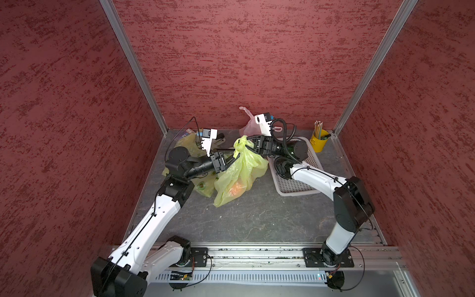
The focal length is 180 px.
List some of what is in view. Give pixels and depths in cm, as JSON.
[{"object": "yellow pencil cup", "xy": [319, 145], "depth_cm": 107.1}, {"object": "colored pencils bundle", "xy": [318, 124], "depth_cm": 102.4}, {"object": "white slotted cable duct", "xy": [163, 276], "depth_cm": 71.6}]
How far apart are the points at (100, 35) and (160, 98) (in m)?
0.401
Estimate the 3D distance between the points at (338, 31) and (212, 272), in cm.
116.0
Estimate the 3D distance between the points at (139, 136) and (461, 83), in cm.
131.8
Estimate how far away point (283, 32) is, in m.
0.793
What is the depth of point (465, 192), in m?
0.544
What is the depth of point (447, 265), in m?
0.593
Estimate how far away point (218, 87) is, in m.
1.009
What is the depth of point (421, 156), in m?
0.680
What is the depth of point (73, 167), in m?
0.592
